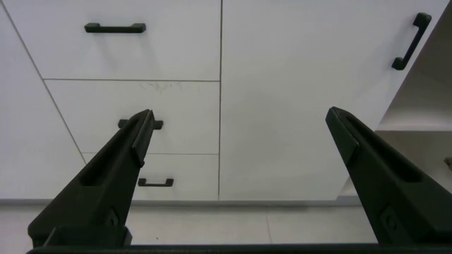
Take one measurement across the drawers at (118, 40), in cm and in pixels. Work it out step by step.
Real size ≈ 37.6 cm
Edges: (23, 40), (219, 40)
Size in pixels = 219 - 23 = 196 px
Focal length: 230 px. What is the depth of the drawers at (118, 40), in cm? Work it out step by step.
Depth = focal length · real size / size in pixels = 230 · 37.6 / 196 = 44.1 cm
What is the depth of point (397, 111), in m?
0.653
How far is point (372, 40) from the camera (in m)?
0.441
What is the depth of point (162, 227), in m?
0.777
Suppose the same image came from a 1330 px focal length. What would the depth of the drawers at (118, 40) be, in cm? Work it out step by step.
Depth = focal length · real size / size in pixels = 1330 · 37.6 / 196 = 255.1 cm
